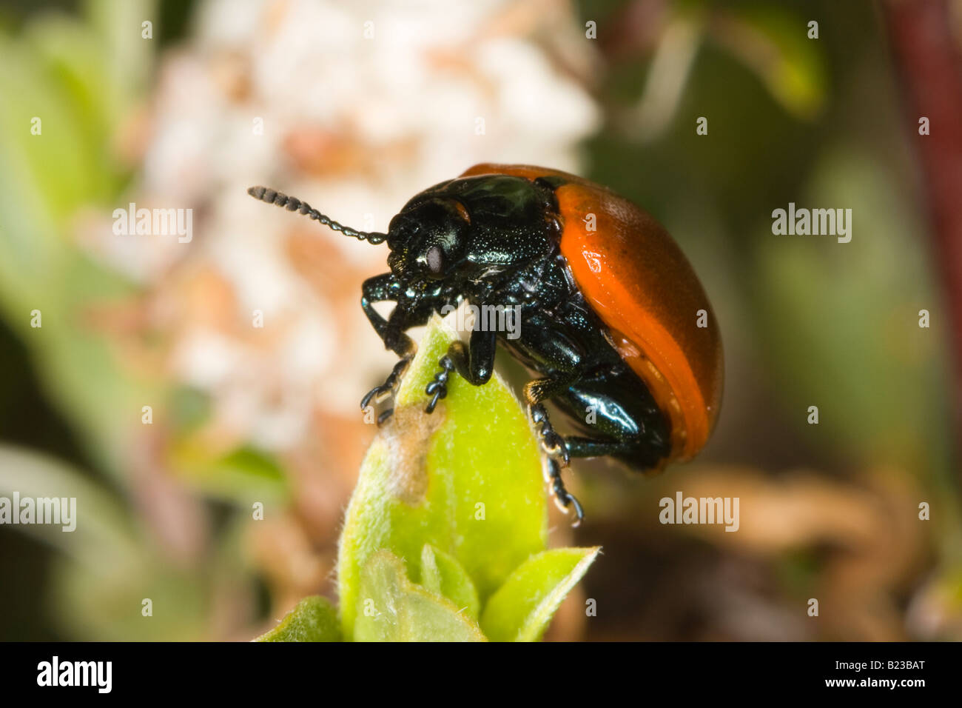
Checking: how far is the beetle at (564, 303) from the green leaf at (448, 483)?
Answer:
10 mm
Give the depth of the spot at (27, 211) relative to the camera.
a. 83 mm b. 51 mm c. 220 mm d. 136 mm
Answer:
b. 51 mm
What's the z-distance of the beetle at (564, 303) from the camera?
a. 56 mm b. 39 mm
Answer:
b. 39 mm
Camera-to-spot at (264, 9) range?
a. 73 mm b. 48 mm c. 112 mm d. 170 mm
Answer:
b. 48 mm
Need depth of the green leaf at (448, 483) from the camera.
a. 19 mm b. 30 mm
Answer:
b. 30 mm
